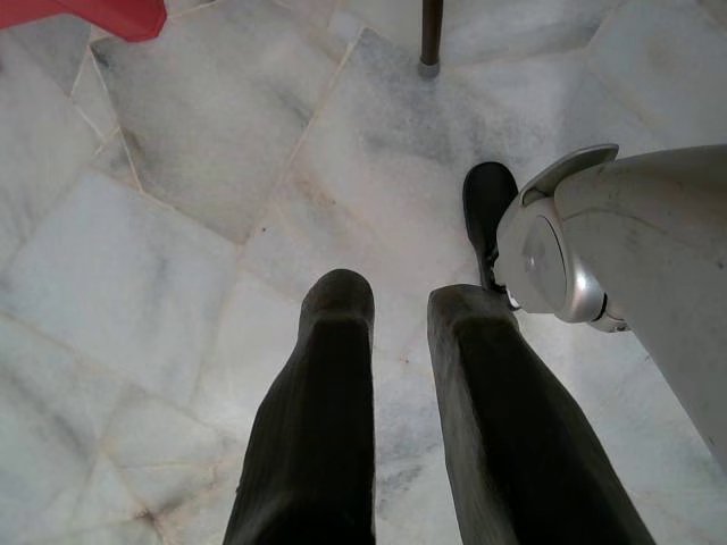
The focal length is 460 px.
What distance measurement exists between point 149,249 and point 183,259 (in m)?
0.054

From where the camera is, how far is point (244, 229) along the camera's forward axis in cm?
65.0

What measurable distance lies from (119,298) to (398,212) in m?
0.440

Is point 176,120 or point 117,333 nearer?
point 176,120

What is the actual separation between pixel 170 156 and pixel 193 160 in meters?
0.034

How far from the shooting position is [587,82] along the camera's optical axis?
0.570m

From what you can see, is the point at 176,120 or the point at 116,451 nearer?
the point at 176,120

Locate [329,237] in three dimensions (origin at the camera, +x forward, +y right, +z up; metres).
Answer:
(0.640, -0.057, 0.053)

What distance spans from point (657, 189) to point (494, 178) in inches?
16.52

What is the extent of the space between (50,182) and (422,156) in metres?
0.542

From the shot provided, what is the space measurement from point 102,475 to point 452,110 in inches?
31.49

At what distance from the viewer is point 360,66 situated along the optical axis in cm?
59.3

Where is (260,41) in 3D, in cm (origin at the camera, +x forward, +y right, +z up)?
(59.9, -14.6, 31.0)

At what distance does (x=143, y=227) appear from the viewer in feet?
2.182

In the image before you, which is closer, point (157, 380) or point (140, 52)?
point (140, 52)

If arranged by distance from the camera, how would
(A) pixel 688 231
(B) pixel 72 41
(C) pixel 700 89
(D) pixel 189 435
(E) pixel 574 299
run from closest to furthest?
(A) pixel 688 231
(E) pixel 574 299
(C) pixel 700 89
(B) pixel 72 41
(D) pixel 189 435

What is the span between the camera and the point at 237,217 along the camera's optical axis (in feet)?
2.125

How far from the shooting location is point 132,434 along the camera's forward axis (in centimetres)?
73.9

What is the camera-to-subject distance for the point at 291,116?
2.014 ft

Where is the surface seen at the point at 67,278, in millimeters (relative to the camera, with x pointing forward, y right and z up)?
(694, -464, -4)

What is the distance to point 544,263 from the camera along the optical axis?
28.5cm

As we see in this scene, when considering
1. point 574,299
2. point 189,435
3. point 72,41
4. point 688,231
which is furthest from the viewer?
point 189,435

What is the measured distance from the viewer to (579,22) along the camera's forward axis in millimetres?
557
